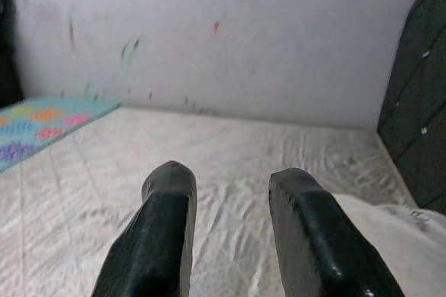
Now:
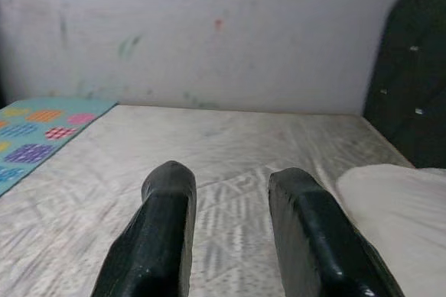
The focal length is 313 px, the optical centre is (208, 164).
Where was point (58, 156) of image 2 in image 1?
[35, 157]
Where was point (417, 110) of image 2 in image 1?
[422, 129]
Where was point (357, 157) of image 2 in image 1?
[347, 180]
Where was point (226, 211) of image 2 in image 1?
hidden
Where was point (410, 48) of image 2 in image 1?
[423, 55]
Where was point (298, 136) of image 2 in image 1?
[289, 150]
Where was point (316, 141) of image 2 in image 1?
[306, 158]
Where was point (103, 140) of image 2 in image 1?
[85, 143]
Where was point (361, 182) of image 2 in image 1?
hidden
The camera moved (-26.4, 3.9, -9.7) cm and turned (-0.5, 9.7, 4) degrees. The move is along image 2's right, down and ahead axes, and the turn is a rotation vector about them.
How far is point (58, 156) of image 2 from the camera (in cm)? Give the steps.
Same point in image 1: (35, 157)
Lens distortion: small
Without the rotation = (35, 157) rotated by (0.5, -9.7, -4) degrees = (-42, 169)
Disparity in x = -42 − 58 = -100 px
Pixels from centre = -42 − 208 = -250 px
Depth = (focal length × move right − pixels from centre × move ahead) ÷ disparity = (313 × (-26.4) − (-250) × (-9.7)) ÷ (-100) = (-8263.2 − 2425) ÷ (-100) = -10688.2 ÷ (-100) = 106.9 cm
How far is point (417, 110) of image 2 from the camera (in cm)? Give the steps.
Same point in image 1: (422, 129)
Lens distortion: small
Without the rotation = (422, 129) rotated by (0.5, -9.7, -4) degrees = (349, 118)
Disparity in x = 349 − 417 = -68 px
Pixels from centre = 349 − 208 = 141 px
Depth = (focal length × move right − pixels from centre × move ahead) ÷ disparity = (313 × (-26.4) − 141 × (-9.7)) ÷ (-68) = (-8263.2 − (-1367.7)) ÷ (-68) = -6895.5 ÷ (-68) = 101.4 cm
